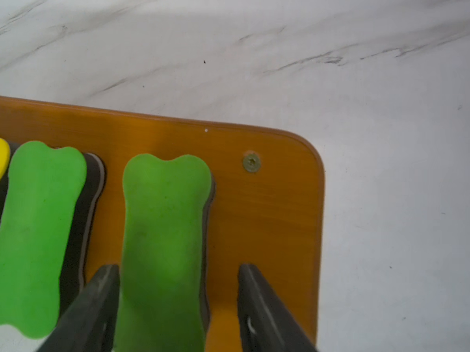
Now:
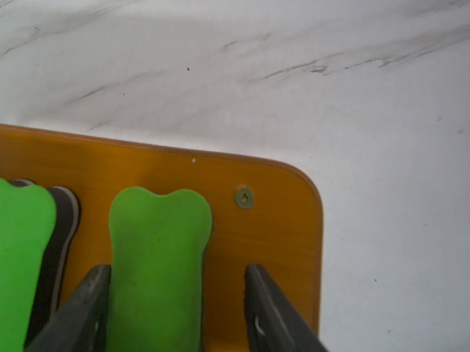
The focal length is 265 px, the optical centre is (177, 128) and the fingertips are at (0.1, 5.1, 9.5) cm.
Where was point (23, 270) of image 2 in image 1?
[56, 215]
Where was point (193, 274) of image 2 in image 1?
[195, 226]
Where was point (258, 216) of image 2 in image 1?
[263, 179]
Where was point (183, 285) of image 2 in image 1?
[186, 235]
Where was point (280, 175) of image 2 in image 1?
[286, 143]
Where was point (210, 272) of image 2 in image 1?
[211, 226]
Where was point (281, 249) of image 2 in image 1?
[284, 209]
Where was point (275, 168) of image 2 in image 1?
[281, 137]
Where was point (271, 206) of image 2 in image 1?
[276, 171]
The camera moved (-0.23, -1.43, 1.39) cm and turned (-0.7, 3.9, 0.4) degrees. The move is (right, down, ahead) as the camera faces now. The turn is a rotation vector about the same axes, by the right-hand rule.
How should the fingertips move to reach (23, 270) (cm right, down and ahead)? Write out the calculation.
Match in image 1: (56, 215)
Lens distortion: small
Without the rotation = (56, 215) rotated by (0.7, -3.9, -0.4) degrees = (35, 215)
Shift in y = 215 - 270 = -55 px
Pixels from centre = 215 - 128 = 87 px
Depth = (focal length * move down - pixels from centre * move ahead) / shift = (265 * (-1.43) - 87 * 1.39) / (-55) = (-378.95 - 120.93) / (-55) = -499.88 / (-55) = 9.1 cm
Right of the camera ≈ -5.3 cm
Down from the camera ≈ 4.5 cm
Offset = (right, down, depth) - fingertips = (-5.3, 4.5, 9.1) - (0.1, 5.1, 9.5) = (-5.4, -0.6, -0.4) cm
Between the fingers? no
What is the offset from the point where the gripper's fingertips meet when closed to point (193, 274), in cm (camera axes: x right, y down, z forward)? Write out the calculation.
Match in image 1: (195, 226)
Lens distortion: small
Without the rotation = (195, 226) rotated by (0.7, -3.9, -0.4) degrees = (178, 222)
Shift in y = 222 - 274 = -52 px
Pixels from centre = 222 - 128 = 94 px
Depth = (focal length * move down - pixels from centre * move ahead) / shift = (265 * (-1.43) - 94 * 1.39) / (-52) = (-378.95 - 130.66) / (-52) = -509.61 / (-52) = 9.8 cm
Right of the camera ≈ 0.6 cm
Down from the camera ≈ 5.0 cm
Offset = (right, down, depth) - fingertips = (0.6, 5.0, 9.8) - (0.1, 5.1, 9.5) = (0.5, -0.1, 0.3) cm
Between the fingers? yes
